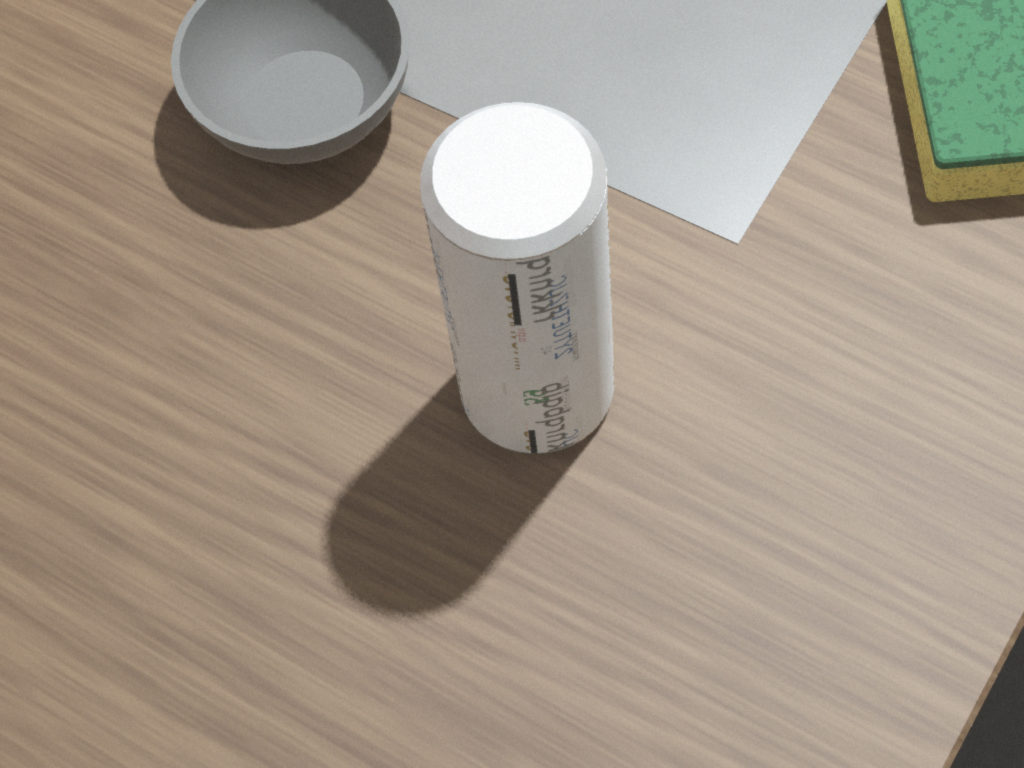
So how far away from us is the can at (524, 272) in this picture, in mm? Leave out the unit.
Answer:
519
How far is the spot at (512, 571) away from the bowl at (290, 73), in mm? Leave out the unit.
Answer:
220
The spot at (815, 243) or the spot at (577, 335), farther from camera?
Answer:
spot at (815, 243)
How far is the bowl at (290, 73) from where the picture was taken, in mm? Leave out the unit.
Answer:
704
